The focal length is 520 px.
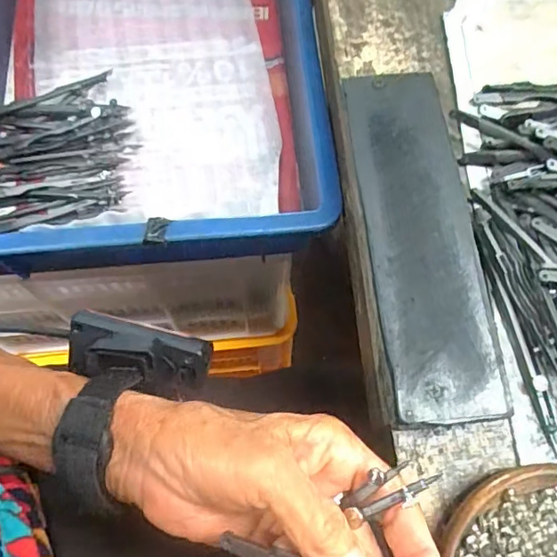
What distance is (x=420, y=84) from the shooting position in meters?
0.330

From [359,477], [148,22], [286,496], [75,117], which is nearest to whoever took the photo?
[286,496]

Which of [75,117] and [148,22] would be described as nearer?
[75,117]

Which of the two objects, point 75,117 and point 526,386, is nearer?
point 526,386

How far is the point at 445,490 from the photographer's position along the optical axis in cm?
25.2

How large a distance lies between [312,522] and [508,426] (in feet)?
0.425

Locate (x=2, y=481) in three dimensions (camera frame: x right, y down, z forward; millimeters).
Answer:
(-158, 116, 299)

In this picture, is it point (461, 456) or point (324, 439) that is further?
point (461, 456)

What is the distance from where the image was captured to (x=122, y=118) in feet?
1.453

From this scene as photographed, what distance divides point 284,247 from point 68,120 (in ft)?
0.684

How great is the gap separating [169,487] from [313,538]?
0.192ft

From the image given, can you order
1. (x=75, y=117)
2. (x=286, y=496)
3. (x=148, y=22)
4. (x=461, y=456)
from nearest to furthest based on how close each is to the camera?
(x=286, y=496)
(x=461, y=456)
(x=75, y=117)
(x=148, y=22)

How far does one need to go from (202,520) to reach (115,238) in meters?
0.196

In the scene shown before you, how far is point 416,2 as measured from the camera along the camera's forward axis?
0.369 meters

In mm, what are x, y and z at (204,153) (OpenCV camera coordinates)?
(-64, -107, 446)

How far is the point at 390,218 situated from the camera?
292 millimetres

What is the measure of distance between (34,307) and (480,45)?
0.445 metres

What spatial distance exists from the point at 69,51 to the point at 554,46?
0.395 meters

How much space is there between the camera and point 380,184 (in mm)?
300

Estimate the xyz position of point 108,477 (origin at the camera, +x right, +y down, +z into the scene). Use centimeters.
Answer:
(-7.1, 8.3, 21.8)

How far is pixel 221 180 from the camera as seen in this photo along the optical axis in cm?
43.6

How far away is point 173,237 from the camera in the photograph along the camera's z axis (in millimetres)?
341

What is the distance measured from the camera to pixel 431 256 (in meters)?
0.287
